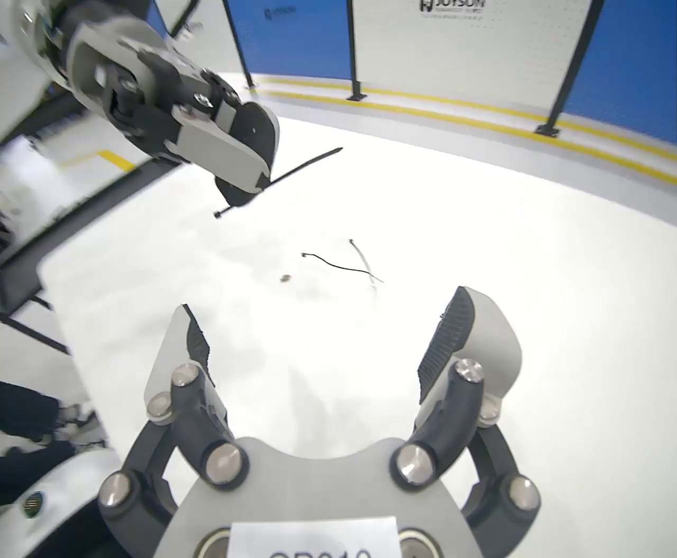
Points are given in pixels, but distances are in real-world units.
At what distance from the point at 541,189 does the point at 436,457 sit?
42.9cm

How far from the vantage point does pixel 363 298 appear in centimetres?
28.2

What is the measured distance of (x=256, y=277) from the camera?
12.51 inches

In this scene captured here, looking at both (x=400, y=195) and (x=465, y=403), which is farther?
(x=400, y=195)

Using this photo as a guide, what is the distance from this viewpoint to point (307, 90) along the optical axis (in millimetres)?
2071

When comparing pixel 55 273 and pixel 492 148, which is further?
pixel 492 148

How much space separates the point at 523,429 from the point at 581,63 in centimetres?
177.5

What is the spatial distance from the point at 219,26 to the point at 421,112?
161.4 centimetres

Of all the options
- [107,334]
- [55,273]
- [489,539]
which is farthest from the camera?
[55,273]

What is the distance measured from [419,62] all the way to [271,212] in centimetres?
175.0

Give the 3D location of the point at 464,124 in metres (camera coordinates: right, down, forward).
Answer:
(0.818, -0.921, 1.562)

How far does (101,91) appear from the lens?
4.93 inches

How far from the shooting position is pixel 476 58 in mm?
1340

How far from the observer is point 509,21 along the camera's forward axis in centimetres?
114.6

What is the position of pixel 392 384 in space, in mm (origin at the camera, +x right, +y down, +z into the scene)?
(52, 96, 225)

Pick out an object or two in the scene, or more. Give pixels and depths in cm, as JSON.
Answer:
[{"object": "small brown scrap", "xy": [285, 277], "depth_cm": 31.2}]

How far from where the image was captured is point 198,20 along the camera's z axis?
1.811m

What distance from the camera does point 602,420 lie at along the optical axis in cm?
18.6
